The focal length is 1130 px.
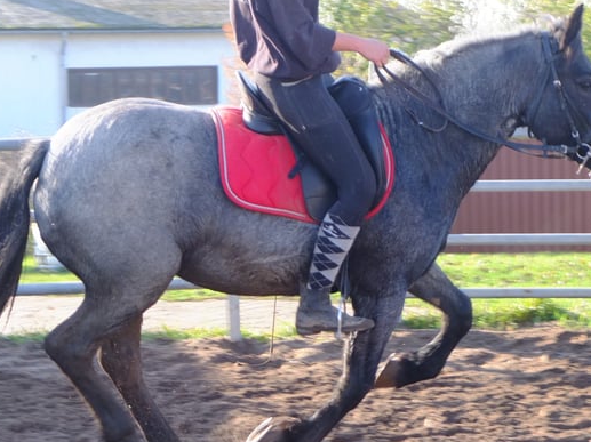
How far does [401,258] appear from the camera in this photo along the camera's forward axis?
5012mm

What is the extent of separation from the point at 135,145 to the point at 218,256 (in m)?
0.59

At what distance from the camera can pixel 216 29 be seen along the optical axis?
26295mm

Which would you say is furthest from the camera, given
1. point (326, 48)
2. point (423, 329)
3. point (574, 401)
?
point (423, 329)

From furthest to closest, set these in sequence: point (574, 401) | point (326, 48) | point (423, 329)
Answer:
point (423, 329)
point (574, 401)
point (326, 48)

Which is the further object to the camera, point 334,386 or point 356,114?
point 334,386

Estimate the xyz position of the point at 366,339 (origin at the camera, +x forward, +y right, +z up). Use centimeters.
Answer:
(509, 32, -54)

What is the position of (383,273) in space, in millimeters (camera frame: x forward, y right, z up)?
(5031, 394, -235)

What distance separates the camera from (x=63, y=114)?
25.3 meters

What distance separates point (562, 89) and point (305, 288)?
5.02ft

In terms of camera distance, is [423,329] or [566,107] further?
[423,329]

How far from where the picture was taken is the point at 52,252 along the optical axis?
4852 mm

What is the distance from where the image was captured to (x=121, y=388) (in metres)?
5.05

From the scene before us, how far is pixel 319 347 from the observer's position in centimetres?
723

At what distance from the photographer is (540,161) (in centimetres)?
1375

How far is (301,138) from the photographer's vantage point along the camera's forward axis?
15.7 feet

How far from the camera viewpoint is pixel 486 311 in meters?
8.48

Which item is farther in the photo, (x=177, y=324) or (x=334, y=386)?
(x=177, y=324)

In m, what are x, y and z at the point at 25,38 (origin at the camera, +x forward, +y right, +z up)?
(25.62, -6.08, 4.13)

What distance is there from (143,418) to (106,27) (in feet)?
71.0

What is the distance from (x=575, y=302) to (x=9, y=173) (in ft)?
20.2

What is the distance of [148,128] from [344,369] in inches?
55.7

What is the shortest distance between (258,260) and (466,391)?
74.5 inches
